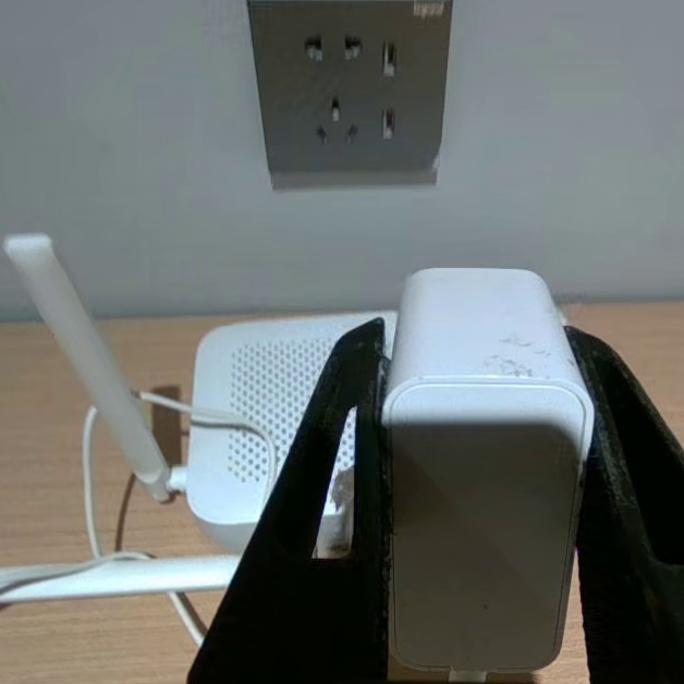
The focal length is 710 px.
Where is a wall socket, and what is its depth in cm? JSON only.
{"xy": [352, 85], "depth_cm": 30.8}
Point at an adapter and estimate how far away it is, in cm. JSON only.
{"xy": [487, 457], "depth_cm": 9.0}
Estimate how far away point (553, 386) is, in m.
0.086
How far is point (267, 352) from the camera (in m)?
0.353
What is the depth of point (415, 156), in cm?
33.7
